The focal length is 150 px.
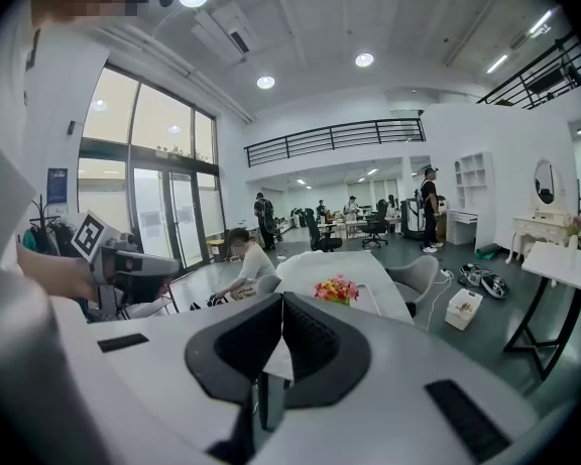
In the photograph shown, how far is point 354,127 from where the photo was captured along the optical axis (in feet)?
12.444

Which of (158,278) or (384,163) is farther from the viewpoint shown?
(384,163)

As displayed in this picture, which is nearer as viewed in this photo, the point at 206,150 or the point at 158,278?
the point at 158,278

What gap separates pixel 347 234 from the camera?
15.063ft

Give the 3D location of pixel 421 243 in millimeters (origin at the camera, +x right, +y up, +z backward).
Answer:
(2995, -307, -2894)

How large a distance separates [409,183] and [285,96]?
4.653m

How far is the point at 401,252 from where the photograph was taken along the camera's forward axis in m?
2.715

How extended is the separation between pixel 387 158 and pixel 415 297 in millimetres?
4245

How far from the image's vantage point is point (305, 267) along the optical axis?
117.1 centimetres

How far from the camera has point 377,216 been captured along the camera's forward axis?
3333mm

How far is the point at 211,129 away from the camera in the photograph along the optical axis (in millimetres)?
3567

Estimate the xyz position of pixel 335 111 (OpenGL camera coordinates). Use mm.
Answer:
(1426, 3737, -3807)

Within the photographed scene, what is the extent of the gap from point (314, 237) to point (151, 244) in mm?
3062

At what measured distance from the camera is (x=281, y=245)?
15.710ft

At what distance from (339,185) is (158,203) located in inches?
236.83

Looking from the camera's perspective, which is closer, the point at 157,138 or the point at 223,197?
the point at 157,138

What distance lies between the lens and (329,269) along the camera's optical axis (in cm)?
107.0

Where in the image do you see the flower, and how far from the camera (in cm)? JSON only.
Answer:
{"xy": [335, 289], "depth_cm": 48.2}
